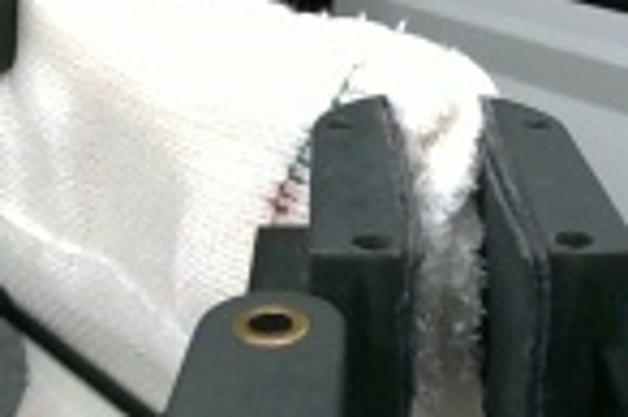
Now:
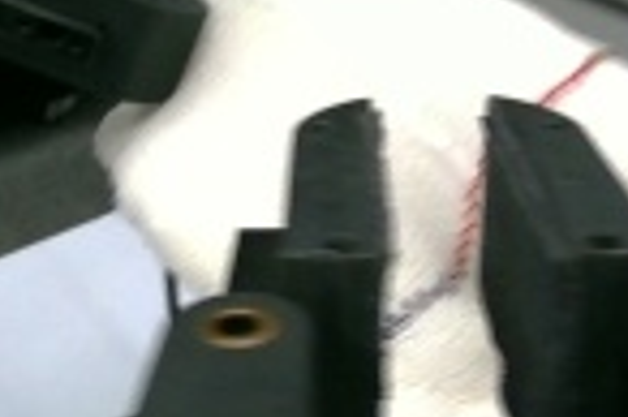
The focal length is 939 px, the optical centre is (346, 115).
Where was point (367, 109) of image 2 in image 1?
moved
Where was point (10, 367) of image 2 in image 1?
out of view
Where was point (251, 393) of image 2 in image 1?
on the gripper
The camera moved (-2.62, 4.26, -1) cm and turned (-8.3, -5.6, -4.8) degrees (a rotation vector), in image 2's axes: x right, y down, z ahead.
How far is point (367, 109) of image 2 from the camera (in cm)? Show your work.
Match in image 1: it moved, so can't triangulate
Depth by eye ≈ 10.9 cm
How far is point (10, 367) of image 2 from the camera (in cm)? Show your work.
Match in image 1: out of view, so can't triangulate
Depth by eye ≈ 45.2 cm
